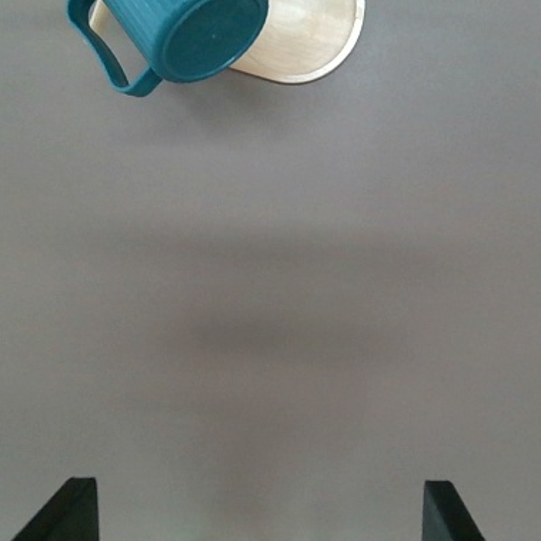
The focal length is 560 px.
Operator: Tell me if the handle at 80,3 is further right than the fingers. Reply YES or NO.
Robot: NO.
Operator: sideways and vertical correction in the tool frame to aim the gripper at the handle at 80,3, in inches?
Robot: left by 4.8, up by 8.4
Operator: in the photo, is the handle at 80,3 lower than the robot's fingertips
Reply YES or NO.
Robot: NO.
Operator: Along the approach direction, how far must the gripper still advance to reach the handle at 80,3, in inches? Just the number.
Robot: 7.3
